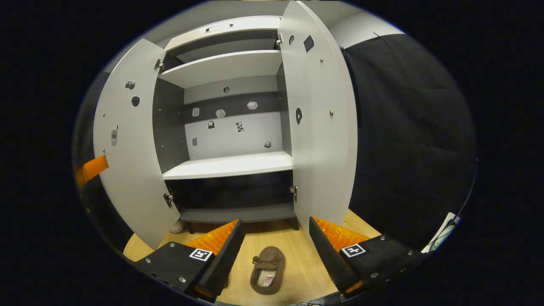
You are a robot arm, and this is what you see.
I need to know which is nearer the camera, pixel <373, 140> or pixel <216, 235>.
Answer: pixel <216, 235>
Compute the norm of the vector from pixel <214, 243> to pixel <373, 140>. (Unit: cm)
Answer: 115.2
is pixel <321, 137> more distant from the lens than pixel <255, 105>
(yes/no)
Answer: No.
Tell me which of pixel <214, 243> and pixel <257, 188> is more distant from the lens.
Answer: pixel <257, 188>
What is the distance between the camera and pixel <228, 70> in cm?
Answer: 51.2
